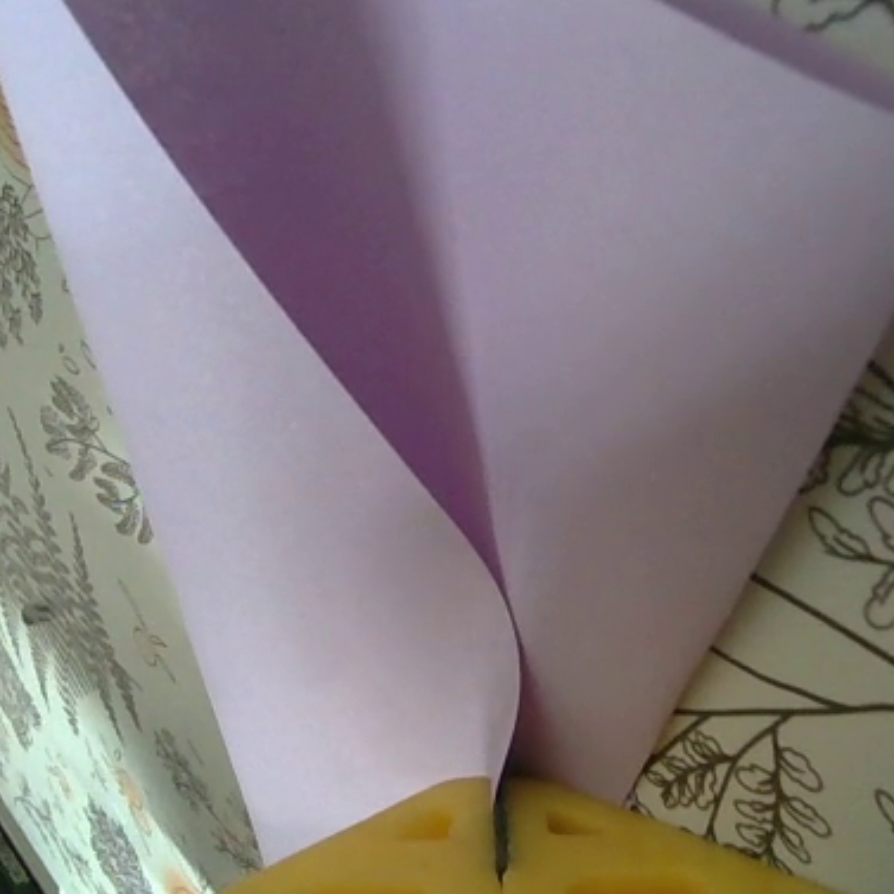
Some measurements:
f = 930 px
Prompt: So how far away from us is the paper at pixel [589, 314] in this picture (mm)? Use a full sentence.
Response: The image puts the paper at a depth of 62 millimeters.

Prompt: How far do you have to raise or lower the gripper, in its own frame, to point straight at the paper (mm)? Use a full sentence.
Response: The vertical component of the paper's offset from the gripper axis, in the wrist image, is 55 millimeters up.

Prompt: How far must I translate sideways so my jaws align with the paper (mm)? Use a full sentence.
Response: Compared with the fingertips, the paper sits off to the side by 5 millimeters right.

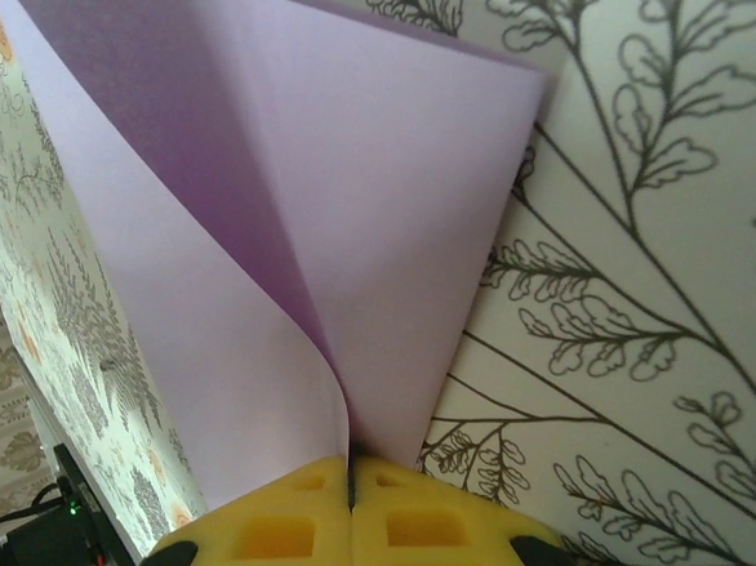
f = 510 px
Prompt: So how far away from us is the paper at pixel [350, 204] in this picture (mm)? Use a full sentence.
Response: The image puts the paper at pixel [350, 204] at a depth of 69 millimeters.

Prompt: How far do you have to raise or lower the gripper, in its own frame, to point straight at the paper at pixel [350, 204] (mm)? Use a full sentence.
Response: The vertical component of the paper at pixel [350, 204]'s offset from the gripper axis, in the wrist image, is 53 millimeters up.

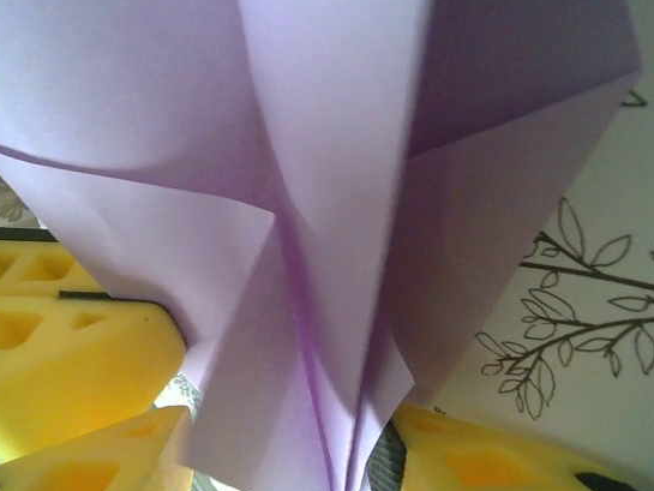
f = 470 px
Prompt: So how far away from us is the paper at pixel [199, 120] in this picture (mm)? Use a full sentence.
Response: The image puts the paper at pixel [199, 120] at a depth of 72 millimeters.

Prompt: How far do you have to raise or lower the gripper, in its own frame, to point straight at the paper at pixel [199, 120] (mm)? Use a full sentence.
Response: The vertical component of the paper at pixel [199, 120]'s offset from the gripper axis, in the wrist image, is 59 millimeters up.

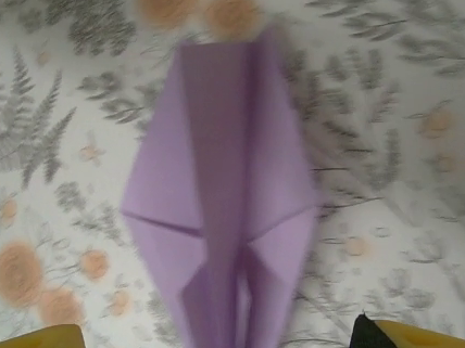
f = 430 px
Prompt: So how far away from us is the paper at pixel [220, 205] in this picture (mm)? Use a full sentence.
Response: The image puts the paper at a depth of 197 millimeters.

